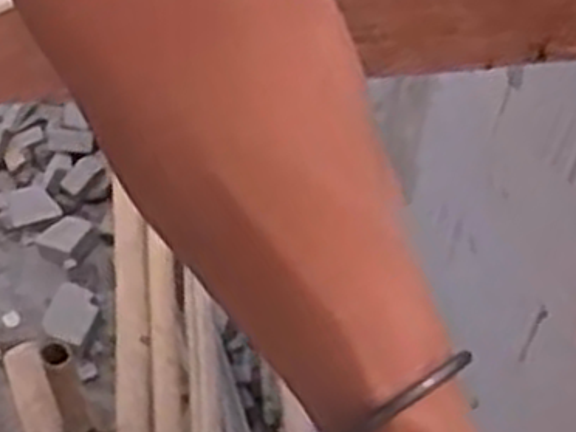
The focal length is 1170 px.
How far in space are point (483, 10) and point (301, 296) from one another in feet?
1.660

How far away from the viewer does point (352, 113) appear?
13.26 inches

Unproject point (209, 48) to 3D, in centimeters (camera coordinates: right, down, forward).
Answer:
(-2.1, -4.6, 31.8)

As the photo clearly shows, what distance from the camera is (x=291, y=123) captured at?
0.329 metres

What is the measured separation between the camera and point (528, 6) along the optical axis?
2.679 feet

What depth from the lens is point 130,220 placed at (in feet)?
7.785

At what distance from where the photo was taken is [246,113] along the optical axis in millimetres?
326

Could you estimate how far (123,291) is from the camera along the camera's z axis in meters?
2.263

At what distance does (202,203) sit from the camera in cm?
34.2

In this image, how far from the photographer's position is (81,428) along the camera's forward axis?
6.741 ft

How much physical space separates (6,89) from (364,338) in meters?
0.495

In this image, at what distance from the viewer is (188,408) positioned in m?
2.109

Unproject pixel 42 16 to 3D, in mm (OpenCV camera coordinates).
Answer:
(-70, -57, 326)

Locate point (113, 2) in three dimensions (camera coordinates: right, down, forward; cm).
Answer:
(-4.7, -5.8, 31.1)
